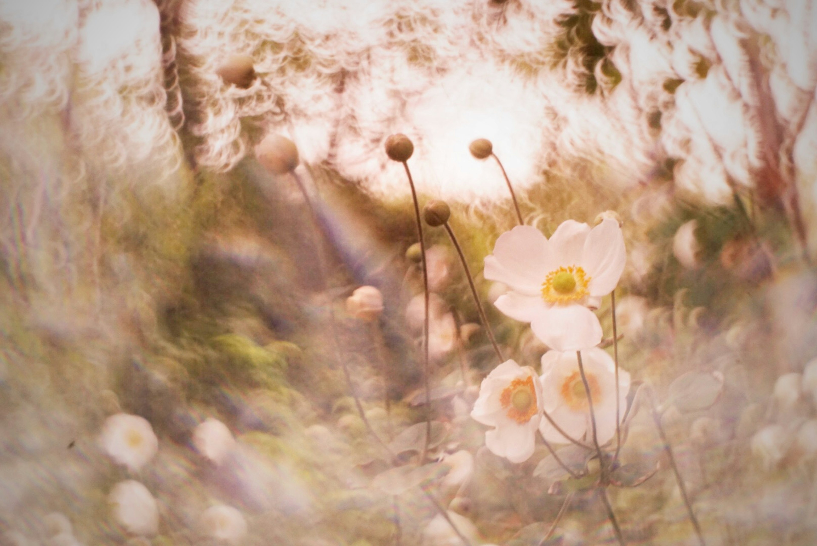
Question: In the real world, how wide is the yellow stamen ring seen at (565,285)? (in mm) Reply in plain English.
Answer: The width of the yellow stamen ring seen at (565,285) is 19 mm.

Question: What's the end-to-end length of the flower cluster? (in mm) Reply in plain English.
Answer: Based on the photo, the length of the flower cluster is estimated at 96 mm.

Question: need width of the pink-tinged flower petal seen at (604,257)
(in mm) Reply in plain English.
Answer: Width-wise, the pink-tinged flower petal seen at (604,257) comes in at 17 mm.

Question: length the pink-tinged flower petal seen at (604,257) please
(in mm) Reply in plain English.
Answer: The longest side of the pink-tinged flower petal seen at (604,257) is approximately 30 mm.

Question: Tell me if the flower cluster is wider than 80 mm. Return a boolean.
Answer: False

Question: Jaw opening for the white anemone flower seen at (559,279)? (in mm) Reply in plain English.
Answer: The real-world width of the white anemone flower seen at (559,279) is close to 55 mm.

